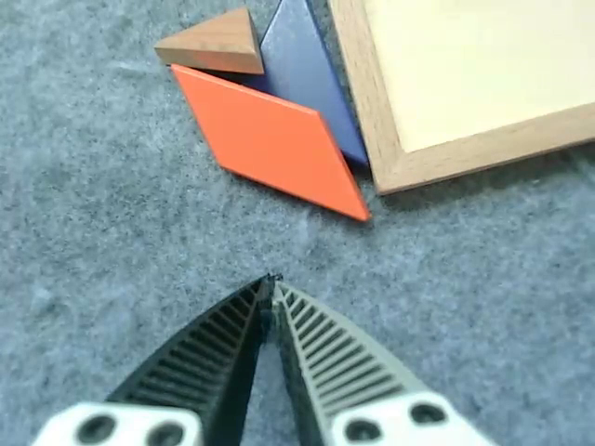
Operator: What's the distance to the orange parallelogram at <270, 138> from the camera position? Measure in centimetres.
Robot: 11.9
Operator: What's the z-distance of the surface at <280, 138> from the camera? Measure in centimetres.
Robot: 11.8
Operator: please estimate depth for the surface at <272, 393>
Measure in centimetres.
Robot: 12.8
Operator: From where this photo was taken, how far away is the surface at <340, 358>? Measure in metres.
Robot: 0.092
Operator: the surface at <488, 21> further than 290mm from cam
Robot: no
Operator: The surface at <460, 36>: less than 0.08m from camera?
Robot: no
